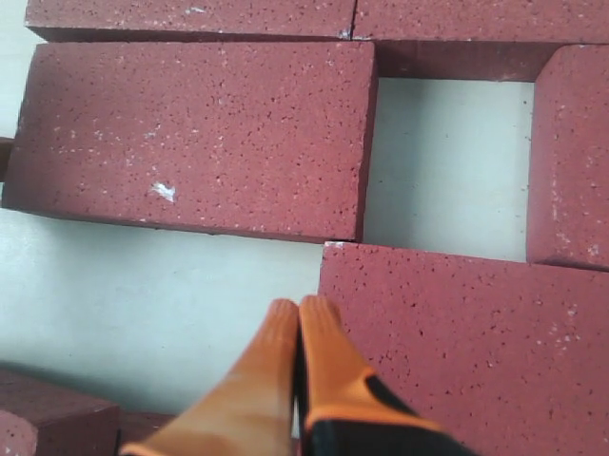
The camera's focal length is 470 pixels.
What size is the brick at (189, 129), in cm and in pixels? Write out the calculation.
Actual span ≈ 23.7 cm
Edges: (20, 116), (370, 144)
Span in pixels = √((370 − 20)² + (144 − 116)²) = 351 px
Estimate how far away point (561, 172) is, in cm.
24.0
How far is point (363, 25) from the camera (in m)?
0.278
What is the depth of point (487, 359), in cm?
23.2
